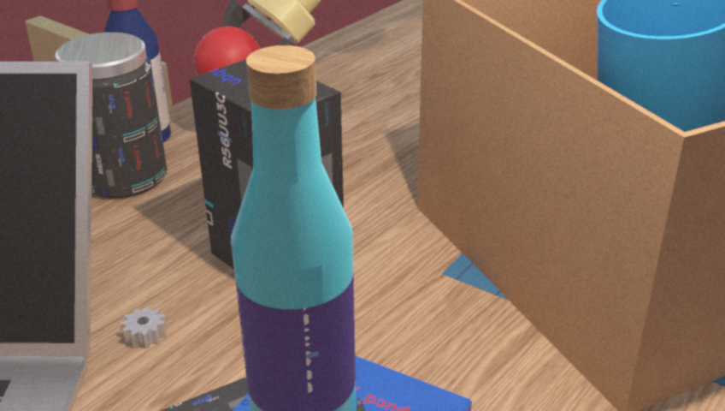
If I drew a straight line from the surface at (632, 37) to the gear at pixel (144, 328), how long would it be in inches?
16
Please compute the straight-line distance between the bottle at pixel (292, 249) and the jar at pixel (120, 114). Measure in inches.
18
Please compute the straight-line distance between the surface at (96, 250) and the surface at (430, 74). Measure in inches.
13
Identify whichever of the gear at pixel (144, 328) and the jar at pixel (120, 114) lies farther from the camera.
jar
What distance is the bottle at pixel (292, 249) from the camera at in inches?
16
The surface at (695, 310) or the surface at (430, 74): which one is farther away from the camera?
surface at (430, 74)
